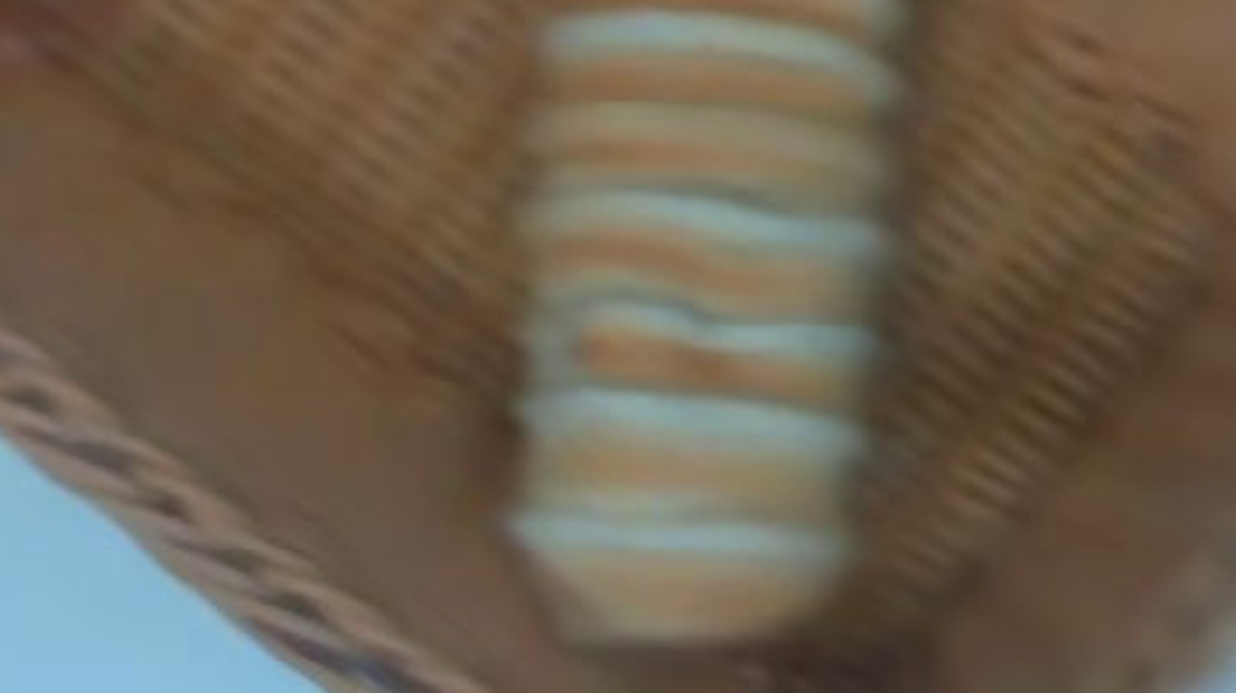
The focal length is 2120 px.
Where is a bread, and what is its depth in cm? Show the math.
Pixel: (712, 250)
Opposite edges: (526, 228), (890, 245)
Span in pixels = √((890 - 526)² + (245 - 228)²) = 364 px
Real span ≈ 6.4 cm
Distance = focal length · real span / span in pixels = 2120 · 6.4 / 364 = 37.3 cm
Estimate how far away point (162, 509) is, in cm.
32.9
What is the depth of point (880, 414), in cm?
41.0
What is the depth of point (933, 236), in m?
0.408
